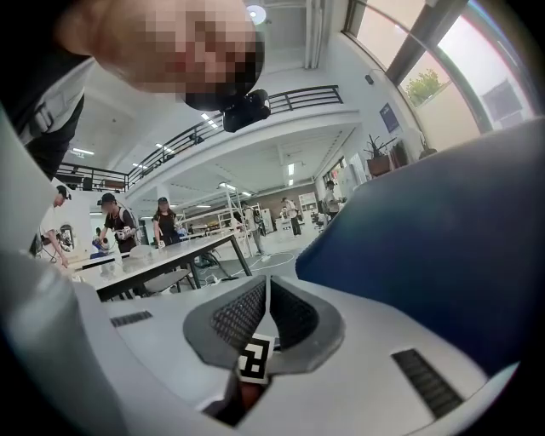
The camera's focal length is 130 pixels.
What's the camera's distance to the point at column 261, row 197? -> about 561 centimeters
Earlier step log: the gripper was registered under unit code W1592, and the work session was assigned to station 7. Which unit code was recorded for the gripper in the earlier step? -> Unit code W1592
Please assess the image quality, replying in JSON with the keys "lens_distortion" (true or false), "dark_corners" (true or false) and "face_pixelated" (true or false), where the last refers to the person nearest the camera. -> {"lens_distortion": true, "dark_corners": true, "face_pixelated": true}
What's the z-distance of the railed mezzanine at column 289, row 97 from the camera? -> about 252 centimeters
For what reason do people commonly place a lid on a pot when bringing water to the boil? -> A lid retains heat and steam, so the water boils sooner and less energy is used.
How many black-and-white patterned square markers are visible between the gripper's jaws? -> One black-and-white patterned marker is visible between the jaws.
How far is the point at column 312, row 101 from where the picture was taken? -> about 244 centimeters
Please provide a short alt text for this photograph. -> A fisheye view from a gripper shows a bright, two-level indoor workspace with people standing near a long table.
